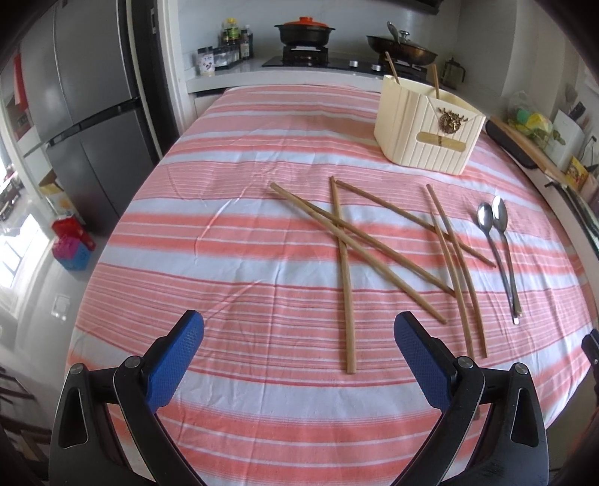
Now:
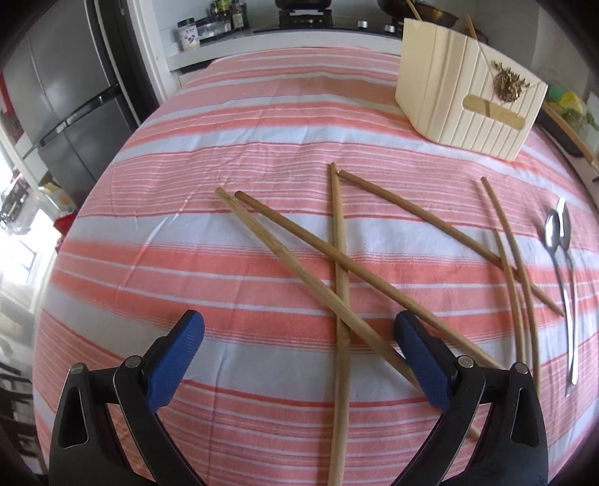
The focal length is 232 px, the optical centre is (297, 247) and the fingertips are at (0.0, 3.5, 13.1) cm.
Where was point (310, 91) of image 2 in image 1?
[314, 127]
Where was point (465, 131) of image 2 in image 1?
[419, 156]
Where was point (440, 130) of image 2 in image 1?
[401, 156]
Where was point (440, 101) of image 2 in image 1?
[400, 137]
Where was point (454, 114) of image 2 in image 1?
[410, 145]
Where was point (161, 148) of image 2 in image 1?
[211, 158]
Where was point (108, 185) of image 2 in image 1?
[167, 179]
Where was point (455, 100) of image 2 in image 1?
[410, 135]
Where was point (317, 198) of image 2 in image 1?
[324, 194]
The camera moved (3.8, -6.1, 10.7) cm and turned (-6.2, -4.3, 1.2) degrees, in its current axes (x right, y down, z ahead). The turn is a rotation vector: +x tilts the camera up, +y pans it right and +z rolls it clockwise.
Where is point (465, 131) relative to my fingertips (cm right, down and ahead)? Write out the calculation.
In image 1: (419, 156)
Lens distortion: too large to triangulate
Depth by eye ≈ 17.0 cm
Right of the camera ≈ 17.3 cm
Down from the camera ≈ -12.0 cm
From the fingertips = (right, down, depth) − fingertips = (17.3, -12.0, 17.0) − (0.0, 3.5, 13.1) = (17.3, -15.5, 3.9) cm
Between the fingers? no
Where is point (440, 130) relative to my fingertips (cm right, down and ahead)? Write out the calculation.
In image 1: (401, 156)
Lens distortion: too large to triangulate
Depth by eye ≈ 18.0 cm
Right of the camera ≈ 14.5 cm
Down from the camera ≈ -11.9 cm
From the fingertips = (right, down, depth) − fingertips = (14.5, -11.9, 18.0) − (0.0, 3.5, 13.1) = (14.5, -15.4, 4.9) cm
Between the fingers? no
